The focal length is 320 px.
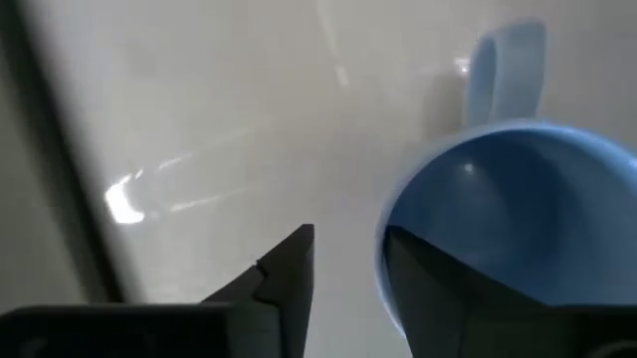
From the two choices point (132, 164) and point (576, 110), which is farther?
point (132, 164)

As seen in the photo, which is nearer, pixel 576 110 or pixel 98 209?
pixel 576 110

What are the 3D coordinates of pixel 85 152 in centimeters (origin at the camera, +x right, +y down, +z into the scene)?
(-19.3, -2.4, 26.0)

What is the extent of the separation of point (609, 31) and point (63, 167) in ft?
1.26

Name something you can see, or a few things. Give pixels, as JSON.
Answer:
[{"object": "light blue mug", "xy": [508, 219]}]

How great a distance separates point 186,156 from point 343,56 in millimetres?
150

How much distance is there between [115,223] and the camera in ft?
0.86

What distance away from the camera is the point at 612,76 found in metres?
0.18

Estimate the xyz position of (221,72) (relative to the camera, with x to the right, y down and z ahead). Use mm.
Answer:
(-77, -85, 248)

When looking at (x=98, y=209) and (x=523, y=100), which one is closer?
(x=523, y=100)

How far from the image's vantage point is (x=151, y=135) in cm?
27.4

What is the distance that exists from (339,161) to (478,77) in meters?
0.10

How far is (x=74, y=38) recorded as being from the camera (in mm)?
274

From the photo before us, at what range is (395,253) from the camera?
9.2 cm

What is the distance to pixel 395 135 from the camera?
0.22 m

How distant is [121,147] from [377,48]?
230mm

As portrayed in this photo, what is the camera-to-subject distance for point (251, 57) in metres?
0.24

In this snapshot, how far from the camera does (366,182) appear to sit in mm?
228
